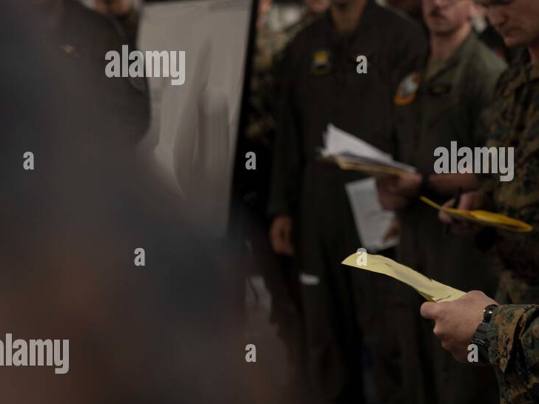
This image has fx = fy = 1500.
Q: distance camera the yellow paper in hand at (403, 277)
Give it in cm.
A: Approx. 185 centimetres
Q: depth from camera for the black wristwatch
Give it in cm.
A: Approx. 178 centimetres
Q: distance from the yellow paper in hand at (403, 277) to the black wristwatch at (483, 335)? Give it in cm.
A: Approx. 14 centimetres
